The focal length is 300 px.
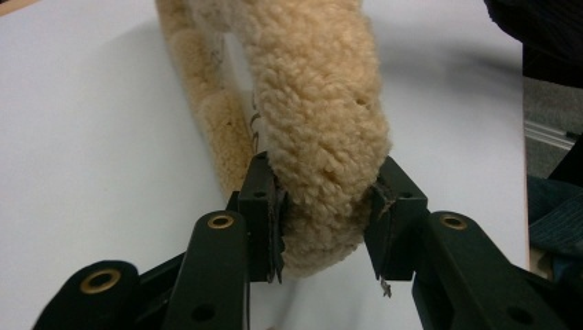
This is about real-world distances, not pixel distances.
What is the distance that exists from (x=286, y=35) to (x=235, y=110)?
11.4 centimetres

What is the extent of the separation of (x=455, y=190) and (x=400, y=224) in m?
0.13

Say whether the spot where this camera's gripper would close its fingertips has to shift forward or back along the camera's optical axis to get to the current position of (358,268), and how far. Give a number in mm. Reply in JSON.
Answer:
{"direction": "forward", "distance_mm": 40}

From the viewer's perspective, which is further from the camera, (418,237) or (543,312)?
(418,237)

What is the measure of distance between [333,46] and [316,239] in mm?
55

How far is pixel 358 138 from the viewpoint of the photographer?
82mm

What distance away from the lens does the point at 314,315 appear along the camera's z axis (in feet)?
0.46

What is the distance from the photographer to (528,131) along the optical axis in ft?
3.58

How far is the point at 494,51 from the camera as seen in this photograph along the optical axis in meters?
0.30

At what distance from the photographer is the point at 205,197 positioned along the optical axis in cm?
17.9

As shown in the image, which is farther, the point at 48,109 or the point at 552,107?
the point at 552,107

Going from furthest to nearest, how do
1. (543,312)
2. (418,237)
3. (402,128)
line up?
1. (402,128)
2. (418,237)
3. (543,312)

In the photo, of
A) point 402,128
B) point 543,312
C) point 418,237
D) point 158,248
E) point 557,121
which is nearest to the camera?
point 543,312

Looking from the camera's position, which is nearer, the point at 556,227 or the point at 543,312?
the point at 543,312

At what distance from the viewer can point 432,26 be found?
0.33m

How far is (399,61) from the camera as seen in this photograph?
0.918ft

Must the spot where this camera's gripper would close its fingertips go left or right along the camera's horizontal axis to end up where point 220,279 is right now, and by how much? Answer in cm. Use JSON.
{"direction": "left", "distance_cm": 2.3}

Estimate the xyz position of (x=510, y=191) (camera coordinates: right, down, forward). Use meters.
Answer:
(0.139, 0.017, 0.188)

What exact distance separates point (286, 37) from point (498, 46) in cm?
32.6

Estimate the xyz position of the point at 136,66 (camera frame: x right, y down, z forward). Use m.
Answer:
(-0.138, -0.088, 0.264)

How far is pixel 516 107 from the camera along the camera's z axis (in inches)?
9.54

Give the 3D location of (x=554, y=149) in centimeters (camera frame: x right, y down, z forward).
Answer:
(92.3, -5.7, 103.8)

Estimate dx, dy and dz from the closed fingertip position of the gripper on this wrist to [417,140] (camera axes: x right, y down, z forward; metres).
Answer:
(0.081, -0.025, 0.100)

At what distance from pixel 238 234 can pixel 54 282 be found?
0.14 m

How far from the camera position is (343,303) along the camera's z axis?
0.14 metres

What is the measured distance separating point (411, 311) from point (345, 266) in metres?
0.04

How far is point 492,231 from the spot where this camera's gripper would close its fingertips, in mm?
123
